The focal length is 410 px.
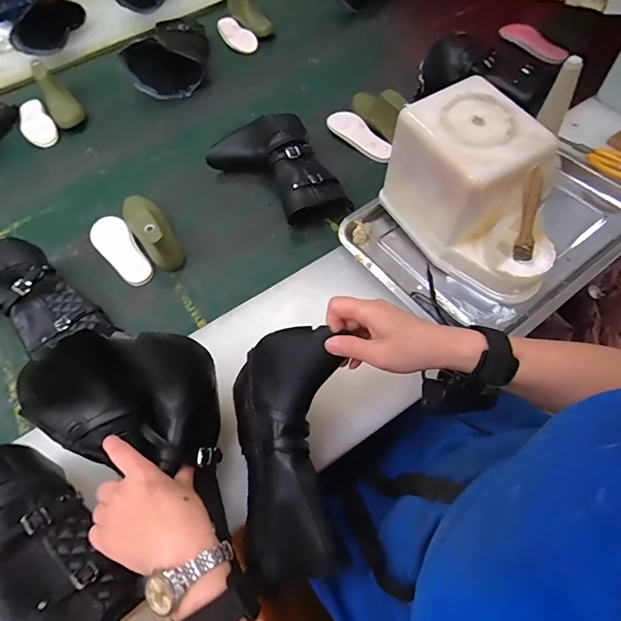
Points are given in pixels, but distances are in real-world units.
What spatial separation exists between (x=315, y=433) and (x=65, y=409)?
0.27 m

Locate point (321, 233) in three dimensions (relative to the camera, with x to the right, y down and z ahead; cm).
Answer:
(1.9, -13.1, 70.7)

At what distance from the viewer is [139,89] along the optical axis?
0.91 meters

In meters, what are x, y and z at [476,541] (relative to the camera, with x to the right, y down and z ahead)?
(0.105, 0.146, 0.262)

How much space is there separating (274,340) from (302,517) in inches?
6.74

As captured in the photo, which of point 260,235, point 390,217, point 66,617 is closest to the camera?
point 66,617

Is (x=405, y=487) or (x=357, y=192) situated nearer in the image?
(x=405, y=487)

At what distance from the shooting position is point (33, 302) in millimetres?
619

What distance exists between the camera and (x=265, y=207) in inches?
29.61

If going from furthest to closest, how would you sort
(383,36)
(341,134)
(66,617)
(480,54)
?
(383,36)
(480,54)
(341,134)
(66,617)

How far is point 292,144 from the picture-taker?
2.318 ft

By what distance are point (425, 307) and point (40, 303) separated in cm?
56.3

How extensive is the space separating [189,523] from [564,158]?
0.74 meters

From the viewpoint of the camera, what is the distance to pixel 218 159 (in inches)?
29.92

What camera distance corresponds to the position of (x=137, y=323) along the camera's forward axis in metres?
0.64

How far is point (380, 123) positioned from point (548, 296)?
460 millimetres

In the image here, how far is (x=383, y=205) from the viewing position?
0.63 meters

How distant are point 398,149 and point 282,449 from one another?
39.7cm

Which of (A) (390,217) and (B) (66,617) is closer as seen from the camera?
(B) (66,617)

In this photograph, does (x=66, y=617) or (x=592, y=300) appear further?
(x=592, y=300)

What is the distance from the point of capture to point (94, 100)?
0.91 m

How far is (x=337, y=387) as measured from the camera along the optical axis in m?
0.51

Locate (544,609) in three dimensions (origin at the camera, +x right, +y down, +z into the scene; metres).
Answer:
(0.110, 0.140, 0.194)
